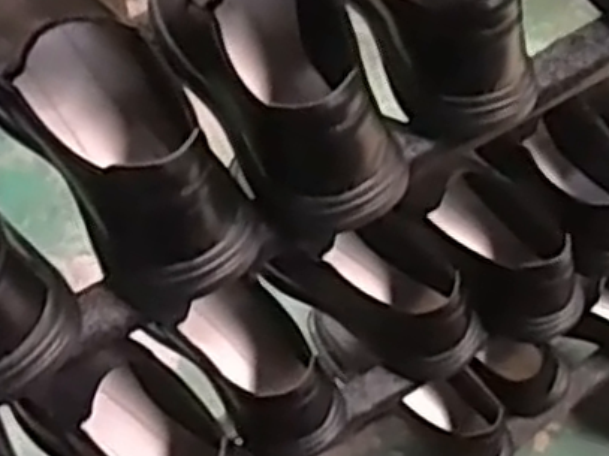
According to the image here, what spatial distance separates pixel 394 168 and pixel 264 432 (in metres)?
0.297

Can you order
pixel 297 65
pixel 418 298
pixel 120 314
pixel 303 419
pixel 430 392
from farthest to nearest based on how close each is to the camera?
1. pixel 430 392
2. pixel 418 298
3. pixel 303 419
4. pixel 297 65
5. pixel 120 314

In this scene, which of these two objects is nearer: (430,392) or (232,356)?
(232,356)

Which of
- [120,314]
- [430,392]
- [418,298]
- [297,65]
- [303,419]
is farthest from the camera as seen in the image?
[430,392]

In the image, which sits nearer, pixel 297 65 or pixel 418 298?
pixel 297 65

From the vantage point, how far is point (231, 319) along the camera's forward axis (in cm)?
87.5

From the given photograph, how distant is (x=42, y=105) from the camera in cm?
62.5

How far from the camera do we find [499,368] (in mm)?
1117

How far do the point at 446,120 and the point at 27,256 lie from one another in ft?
0.785

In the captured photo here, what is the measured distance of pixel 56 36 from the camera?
0.654 metres

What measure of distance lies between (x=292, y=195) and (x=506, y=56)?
0.142m

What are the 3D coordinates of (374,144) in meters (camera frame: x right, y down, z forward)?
(0.038, -0.045, 0.546)

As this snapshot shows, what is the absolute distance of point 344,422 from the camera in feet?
2.687

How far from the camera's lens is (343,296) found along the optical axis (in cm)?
84.5

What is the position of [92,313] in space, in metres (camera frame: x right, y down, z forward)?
(-0.110, 0.044, 0.553)

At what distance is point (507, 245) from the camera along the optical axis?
0.883m

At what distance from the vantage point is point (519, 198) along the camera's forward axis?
88.1cm

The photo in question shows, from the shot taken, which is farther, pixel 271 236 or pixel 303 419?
pixel 303 419

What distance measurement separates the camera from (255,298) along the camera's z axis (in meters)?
0.899

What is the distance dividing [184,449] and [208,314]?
115mm

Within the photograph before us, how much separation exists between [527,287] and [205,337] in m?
0.264

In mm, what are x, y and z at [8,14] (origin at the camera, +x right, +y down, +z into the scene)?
(-174, -127, 622)

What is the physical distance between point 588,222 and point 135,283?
441 millimetres
